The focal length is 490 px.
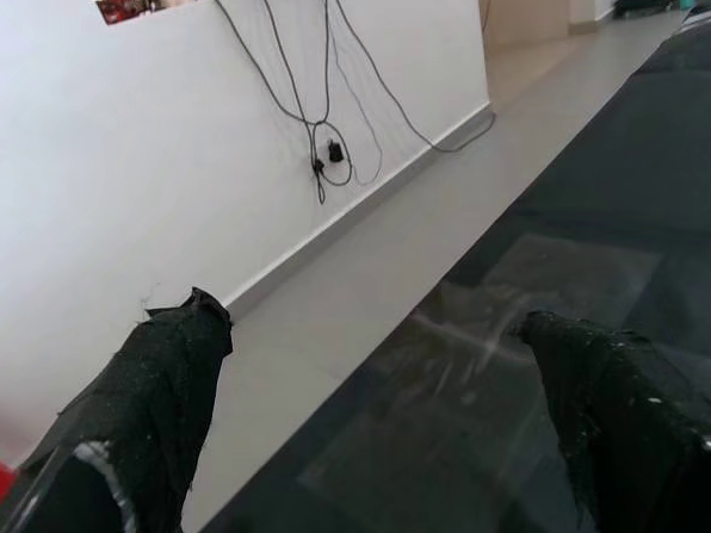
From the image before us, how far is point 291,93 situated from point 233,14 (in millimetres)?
254

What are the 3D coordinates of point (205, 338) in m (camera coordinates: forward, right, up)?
(0.089, -0.028, -0.013)

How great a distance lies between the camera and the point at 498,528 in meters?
0.13

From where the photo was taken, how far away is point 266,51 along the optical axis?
1.29 m

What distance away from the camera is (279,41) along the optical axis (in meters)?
1.32

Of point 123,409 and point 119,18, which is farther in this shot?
point 119,18

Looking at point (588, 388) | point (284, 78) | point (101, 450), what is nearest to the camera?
point (101, 450)

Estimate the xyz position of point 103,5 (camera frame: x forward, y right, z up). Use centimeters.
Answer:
(102.2, -54.1, 56.0)

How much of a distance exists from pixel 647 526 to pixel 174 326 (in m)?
0.08

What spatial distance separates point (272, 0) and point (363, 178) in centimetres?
60.7

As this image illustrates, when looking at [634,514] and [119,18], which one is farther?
[119,18]

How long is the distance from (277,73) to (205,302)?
53.56 inches

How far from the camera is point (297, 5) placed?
1.33 metres

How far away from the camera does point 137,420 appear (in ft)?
0.21

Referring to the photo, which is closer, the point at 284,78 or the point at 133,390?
the point at 133,390

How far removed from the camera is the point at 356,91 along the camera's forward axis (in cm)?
154.4

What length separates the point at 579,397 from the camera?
0.270 ft

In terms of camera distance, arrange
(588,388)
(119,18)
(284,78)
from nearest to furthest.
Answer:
(588,388) < (119,18) < (284,78)

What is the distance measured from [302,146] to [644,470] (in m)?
1.45

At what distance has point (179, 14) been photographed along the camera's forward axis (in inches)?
44.11

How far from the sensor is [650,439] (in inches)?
2.59

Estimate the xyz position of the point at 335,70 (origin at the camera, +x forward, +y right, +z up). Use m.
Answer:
(1.473, -0.063, 0.596)
